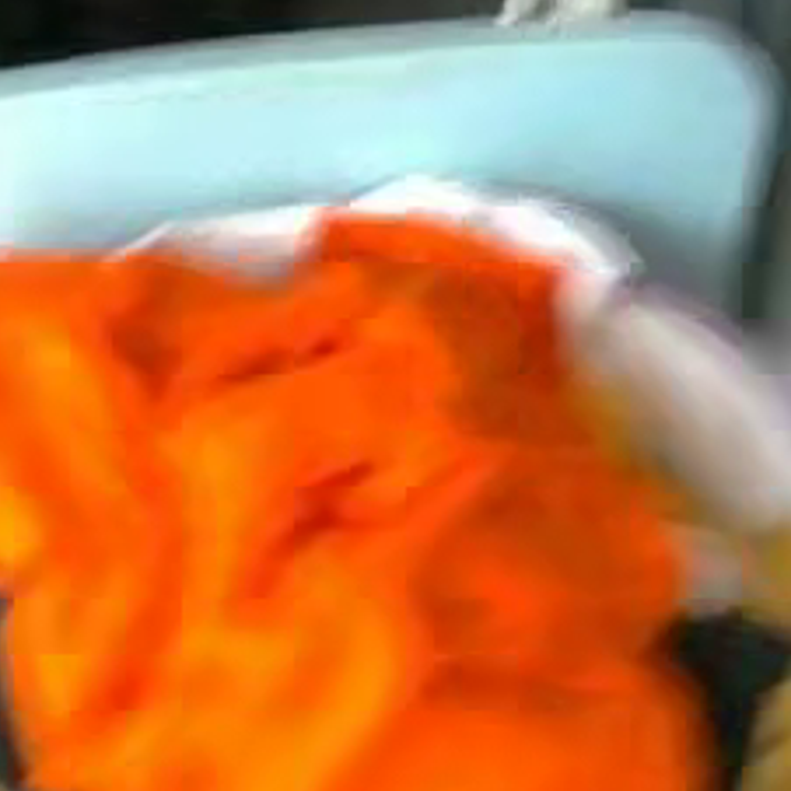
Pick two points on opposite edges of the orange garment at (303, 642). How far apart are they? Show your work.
Physical span ≈ 16.6 cm
Endpoints: (5, 676), (680, 601)
Span in pixels = sqrt((680 - 5)^2 + (676 - 601)^2) = 679 px
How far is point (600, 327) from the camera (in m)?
0.492
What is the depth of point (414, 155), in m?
0.541
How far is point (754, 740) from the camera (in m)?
0.352
